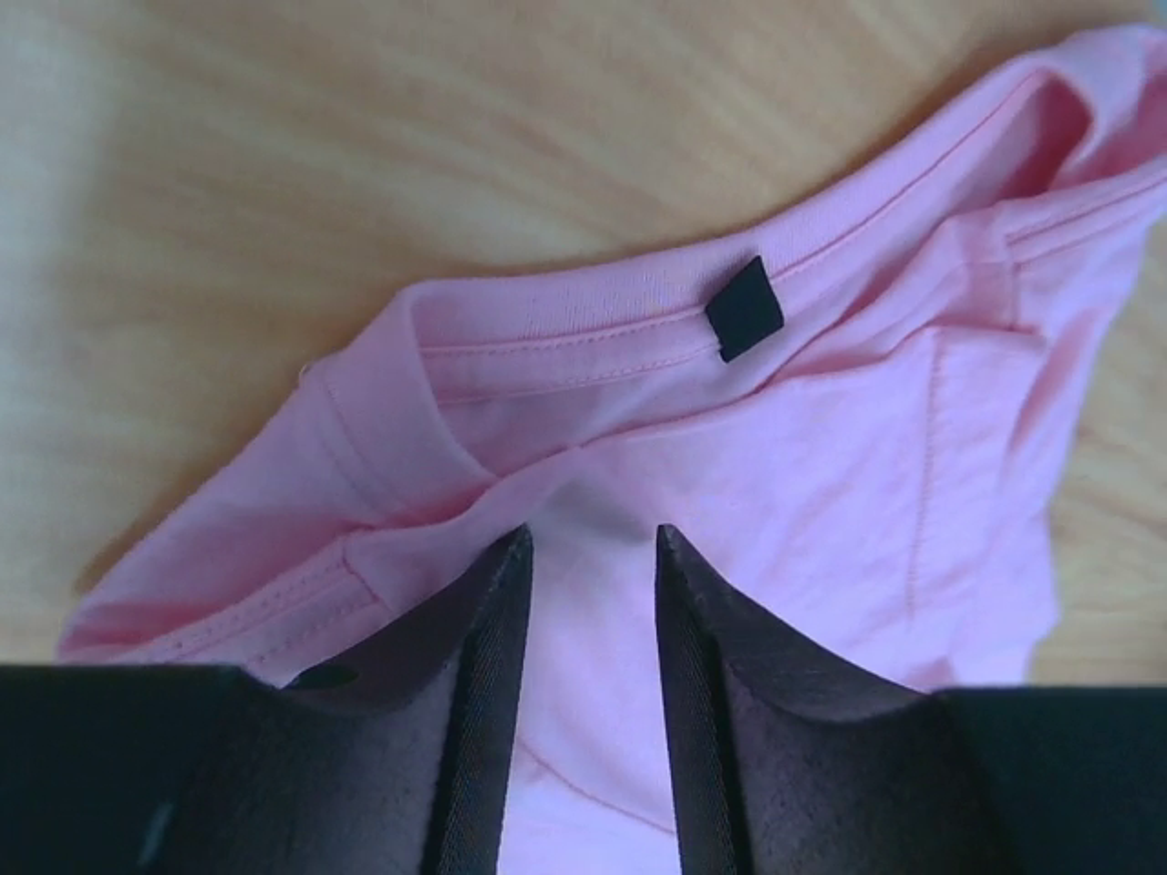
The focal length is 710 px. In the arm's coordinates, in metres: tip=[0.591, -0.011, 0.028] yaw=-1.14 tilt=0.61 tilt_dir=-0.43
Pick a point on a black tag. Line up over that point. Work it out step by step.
Black tag: at (743, 314)
Spot straight below the gripper: (581, 530)
Error right in the image ≈ 0.035 m
Error up in the image ≈ 0.045 m
Image right, in the arm's axes = (cos(yaw), sin(yaw)) = (cos(-1.14), sin(-1.14)) = (0.418, -0.909)
Image up, in the arm's axes = (-sin(yaw), cos(yaw)) = (0.909, 0.418)
Move = error right × image right + error up × image up = 0.035 × (0.418, -0.909) + 0.045 × (0.909, 0.418) = (0.056, -0.013) m
New position = tip + move = (0.591, -0.011) + (0.056, -0.013) = (0.647, -0.024) m
Distance to move = √(0.056² + (-0.013)²) = 0.057 m
Lined up before moving (within 0.02 m)? 0.057 ≥ 0.02, so no
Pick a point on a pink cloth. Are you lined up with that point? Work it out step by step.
Pink cloth: at (861, 469)
Spot straight below the gripper: (581, 530)
Error right in the image ≈ 0.079 m
Error up in the image ≈ -0.003 m
Image right, in the arm's axes = (cos(yaw), sin(yaw)) = (cos(-1.14), sin(-1.14)) = (0.418, -0.909)
Image up, in the arm's axes = (-sin(yaw), cos(yaw)) = (0.909, 0.418)
Move = error right × image right + error up × image up = 0.079 × (0.418, -0.909) + (-0.003) × (0.909, 0.418) = (0.030, -0.073) m
New position = tip + move = (0.591, -0.011) + (0.030, -0.073) = (0.621, -0.084) m
Distance to move = √(0.030² + (-0.073)²) = 0.079 m
Lined up (within 0.02 m)? 0.079 ≥ 0.02, so no
